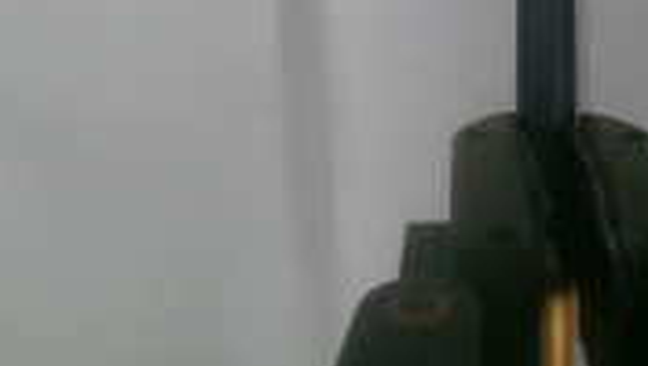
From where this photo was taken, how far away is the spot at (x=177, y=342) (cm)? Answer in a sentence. I'd say 16.6 cm.
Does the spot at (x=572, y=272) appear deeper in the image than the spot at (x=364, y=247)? Nope
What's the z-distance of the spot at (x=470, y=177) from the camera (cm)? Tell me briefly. Roughly 8.3 cm.
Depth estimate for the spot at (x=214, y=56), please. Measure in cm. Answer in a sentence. The depth is 16.5 cm.
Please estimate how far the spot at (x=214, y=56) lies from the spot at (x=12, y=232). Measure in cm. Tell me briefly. About 5.1 cm apart.
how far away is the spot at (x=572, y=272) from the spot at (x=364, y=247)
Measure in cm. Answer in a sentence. It comes to 7.8 cm.
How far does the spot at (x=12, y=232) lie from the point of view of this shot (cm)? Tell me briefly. Depth: 16.9 cm.
